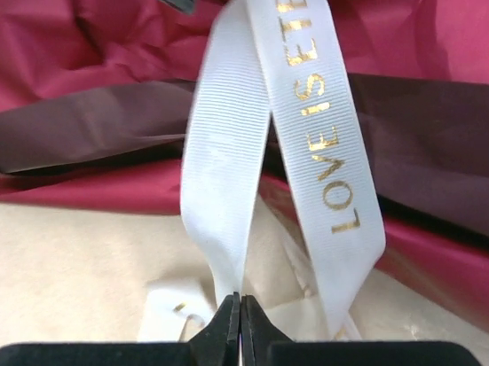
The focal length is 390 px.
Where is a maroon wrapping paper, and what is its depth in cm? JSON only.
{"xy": [11, 50], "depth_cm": 17.1}
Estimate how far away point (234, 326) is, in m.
0.105
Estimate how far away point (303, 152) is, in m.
0.119
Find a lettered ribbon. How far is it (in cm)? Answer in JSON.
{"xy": [272, 71], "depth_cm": 11.8}
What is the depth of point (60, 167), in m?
0.160
